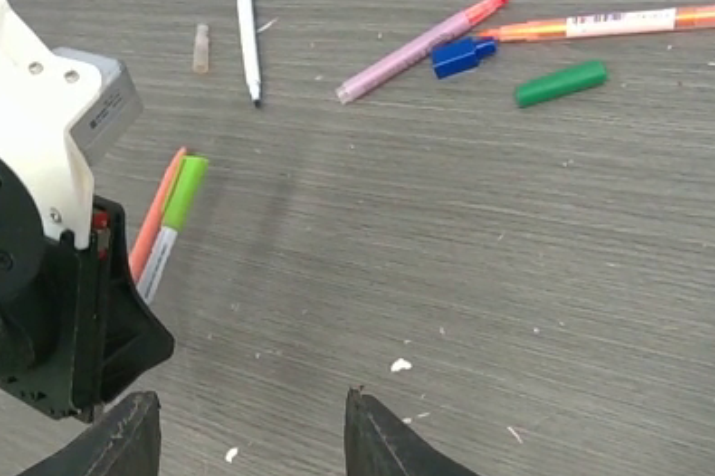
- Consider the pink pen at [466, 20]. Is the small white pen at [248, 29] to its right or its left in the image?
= left
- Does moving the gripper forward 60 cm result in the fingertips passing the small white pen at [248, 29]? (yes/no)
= Yes.
